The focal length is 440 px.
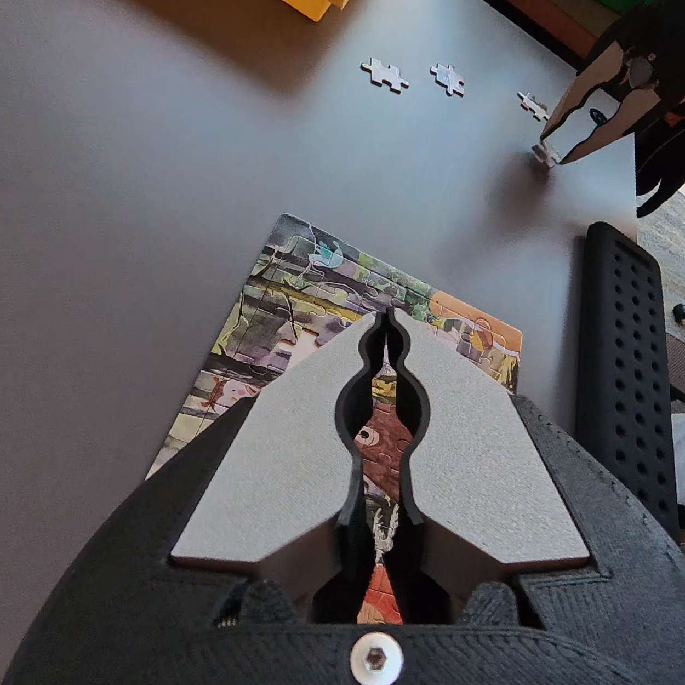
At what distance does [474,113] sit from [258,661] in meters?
0.525

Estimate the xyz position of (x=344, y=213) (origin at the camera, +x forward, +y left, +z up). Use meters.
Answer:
(0.348, -0.005, 0.100)

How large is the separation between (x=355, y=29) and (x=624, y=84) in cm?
47.3

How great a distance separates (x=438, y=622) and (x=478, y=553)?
0.735 ft

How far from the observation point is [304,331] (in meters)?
0.296

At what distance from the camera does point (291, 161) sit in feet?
1.151

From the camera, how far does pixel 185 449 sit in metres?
0.087

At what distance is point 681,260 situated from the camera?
184.1cm

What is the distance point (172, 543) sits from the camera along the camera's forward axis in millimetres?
70

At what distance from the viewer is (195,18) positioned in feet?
1.236

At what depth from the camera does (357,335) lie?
4.67 inches

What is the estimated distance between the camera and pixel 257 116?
35.7 centimetres

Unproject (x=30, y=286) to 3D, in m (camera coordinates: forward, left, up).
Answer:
(0.254, 0.162, 0.029)

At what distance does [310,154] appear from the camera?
1.183 ft

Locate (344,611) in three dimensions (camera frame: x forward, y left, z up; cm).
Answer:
(23.4, -0.3, -14.4)

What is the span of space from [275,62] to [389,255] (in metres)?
0.197
